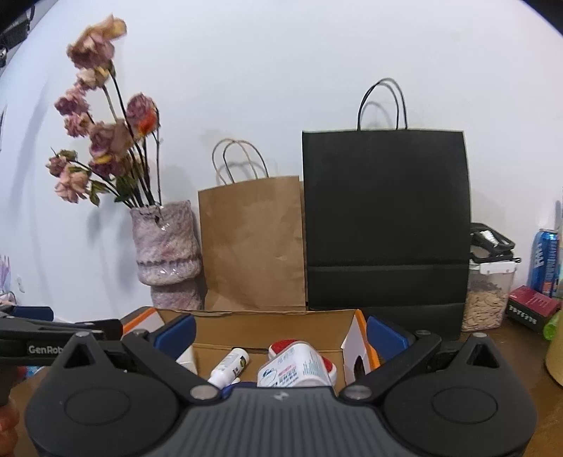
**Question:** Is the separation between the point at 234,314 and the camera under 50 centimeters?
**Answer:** Yes.

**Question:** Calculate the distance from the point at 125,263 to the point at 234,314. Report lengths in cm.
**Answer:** My estimate is 42.7 centimeters.

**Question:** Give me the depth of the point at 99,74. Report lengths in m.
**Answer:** 0.307 meters from the camera.

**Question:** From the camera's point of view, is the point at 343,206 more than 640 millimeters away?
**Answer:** No.

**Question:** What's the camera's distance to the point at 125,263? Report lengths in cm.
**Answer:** Close to 61.6 centimeters.

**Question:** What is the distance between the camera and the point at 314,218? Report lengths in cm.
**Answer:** I'd say 37.0 centimeters.

